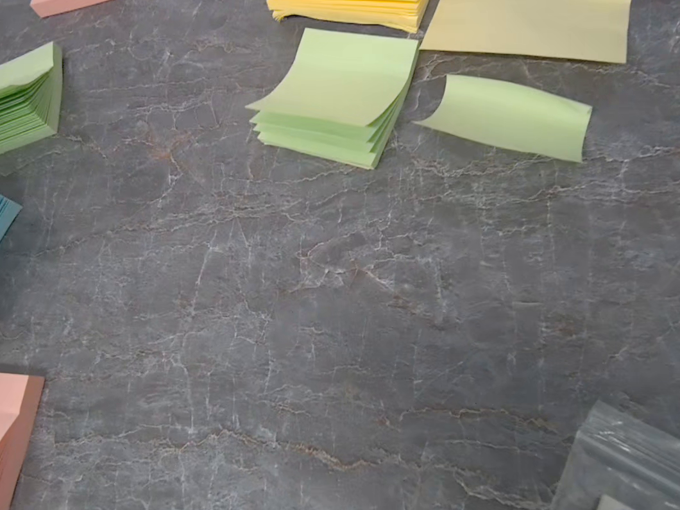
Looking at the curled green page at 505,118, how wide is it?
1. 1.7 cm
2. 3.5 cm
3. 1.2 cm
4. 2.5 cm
2

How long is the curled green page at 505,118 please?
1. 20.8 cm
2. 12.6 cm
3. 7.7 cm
3

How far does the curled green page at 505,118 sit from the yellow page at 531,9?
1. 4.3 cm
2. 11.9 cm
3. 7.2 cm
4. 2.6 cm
3

